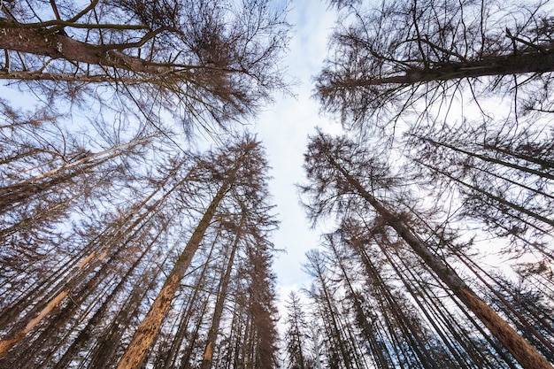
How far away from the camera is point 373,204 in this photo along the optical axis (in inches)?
252

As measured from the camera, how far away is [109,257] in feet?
34.6

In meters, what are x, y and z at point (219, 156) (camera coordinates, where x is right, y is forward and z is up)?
(-1.84, 6.33, 0.90)

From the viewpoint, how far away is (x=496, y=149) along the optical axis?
5.73 metres

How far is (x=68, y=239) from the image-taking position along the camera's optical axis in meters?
8.37

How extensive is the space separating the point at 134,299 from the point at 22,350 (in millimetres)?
4867

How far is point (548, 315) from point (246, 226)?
24233 mm

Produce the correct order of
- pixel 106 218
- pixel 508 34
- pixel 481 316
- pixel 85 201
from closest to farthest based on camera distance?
pixel 508 34 < pixel 481 316 < pixel 85 201 < pixel 106 218

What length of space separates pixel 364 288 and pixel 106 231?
14737mm

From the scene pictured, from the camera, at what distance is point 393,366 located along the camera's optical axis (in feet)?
46.2

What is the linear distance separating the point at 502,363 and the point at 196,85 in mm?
27440

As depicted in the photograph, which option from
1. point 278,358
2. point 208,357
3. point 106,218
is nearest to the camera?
point 208,357

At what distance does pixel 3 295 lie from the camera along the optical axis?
7.94 meters

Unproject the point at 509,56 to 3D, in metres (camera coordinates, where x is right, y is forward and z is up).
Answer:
(3.29, 2.82, 1.82)

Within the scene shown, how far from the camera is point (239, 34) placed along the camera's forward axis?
2.87 m

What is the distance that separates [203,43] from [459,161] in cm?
844

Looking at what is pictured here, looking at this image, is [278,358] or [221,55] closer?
[221,55]

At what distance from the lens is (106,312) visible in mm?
11562

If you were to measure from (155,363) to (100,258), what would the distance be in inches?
425

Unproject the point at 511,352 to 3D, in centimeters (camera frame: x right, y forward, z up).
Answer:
(427, 364, -307)

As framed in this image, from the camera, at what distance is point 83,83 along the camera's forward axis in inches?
126

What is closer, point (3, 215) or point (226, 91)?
point (226, 91)

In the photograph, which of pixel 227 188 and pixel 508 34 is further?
pixel 227 188
